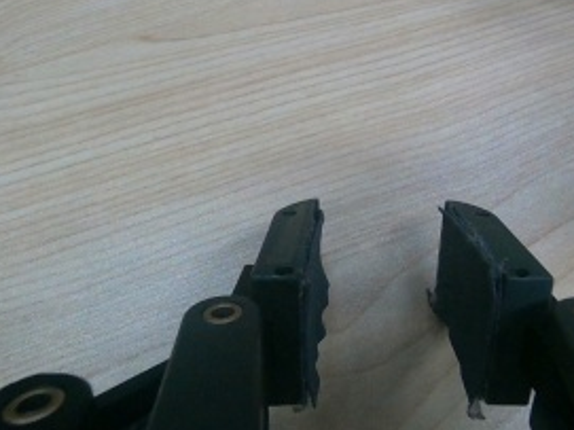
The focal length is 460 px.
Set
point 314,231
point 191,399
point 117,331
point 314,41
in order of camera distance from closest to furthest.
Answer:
point 191,399 < point 314,231 < point 117,331 < point 314,41

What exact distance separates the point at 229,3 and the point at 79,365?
119 millimetres

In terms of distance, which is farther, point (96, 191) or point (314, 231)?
point (96, 191)

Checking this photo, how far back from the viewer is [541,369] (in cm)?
6.4

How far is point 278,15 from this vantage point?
153 mm

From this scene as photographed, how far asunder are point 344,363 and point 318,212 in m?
0.03

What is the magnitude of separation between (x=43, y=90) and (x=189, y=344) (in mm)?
114

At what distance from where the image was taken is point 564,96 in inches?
5.08

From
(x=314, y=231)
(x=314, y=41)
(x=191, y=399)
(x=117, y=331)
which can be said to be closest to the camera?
(x=191, y=399)

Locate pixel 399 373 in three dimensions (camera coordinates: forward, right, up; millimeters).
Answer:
(98, 25, -35)

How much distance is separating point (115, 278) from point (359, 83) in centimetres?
8.6

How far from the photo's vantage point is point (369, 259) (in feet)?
0.36

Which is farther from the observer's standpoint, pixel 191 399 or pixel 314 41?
pixel 314 41

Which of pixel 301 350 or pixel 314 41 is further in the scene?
pixel 314 41

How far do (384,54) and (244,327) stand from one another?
10.7cm

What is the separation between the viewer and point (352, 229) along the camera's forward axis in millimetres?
115

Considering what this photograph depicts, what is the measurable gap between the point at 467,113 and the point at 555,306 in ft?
0.26

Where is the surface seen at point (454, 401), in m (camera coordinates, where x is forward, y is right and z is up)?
(0.094, 0.036, -0.040)

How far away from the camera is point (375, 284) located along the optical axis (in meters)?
0.11

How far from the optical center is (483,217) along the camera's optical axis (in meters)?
0.08

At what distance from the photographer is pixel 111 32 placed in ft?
0.51

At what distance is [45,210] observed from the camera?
0.13 m

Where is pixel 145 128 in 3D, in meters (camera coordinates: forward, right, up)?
(0.136, -0.040, 0.024)
